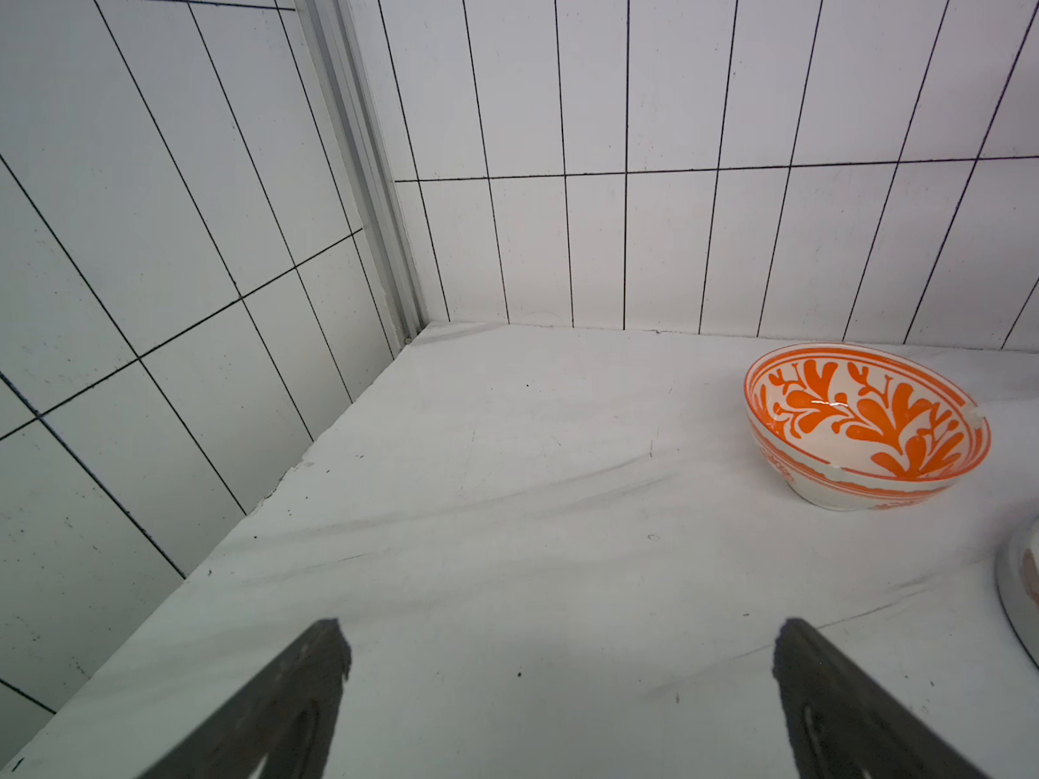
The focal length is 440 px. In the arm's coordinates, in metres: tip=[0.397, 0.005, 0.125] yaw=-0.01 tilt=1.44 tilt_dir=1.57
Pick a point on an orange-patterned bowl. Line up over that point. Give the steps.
Orange-patterned bowl: at (869, 432)
Spot straight below the gripper: below the image
Error right in the image: about 0.197 m
Error up in the image: about 0.160 m
Image right, in the arm's axes = (cos(yaw), sin(yaw)) = (cos(-0.01), sin(-0.01)) = (1.000, -0.010)
Image up, in the arm's axes = (-sin(yaw), cos(yaw)) = (0.010, 1.000)
Move = error right * image right + error up * image up = 0.197 * (1.000, -0.010) + 0.160 * (0.010, 1.000) = (0.199, 0.158) m
Target = tip + move = (0.397, 0.005) + (0.199, 0.158) = (0.596, 0.163) m
Distance to move = sqrt(0.199^2 + 0.158^2) = 0.254 m
Lined up before moving (within 0.02 m)? 0.254 >= 0.02, so no
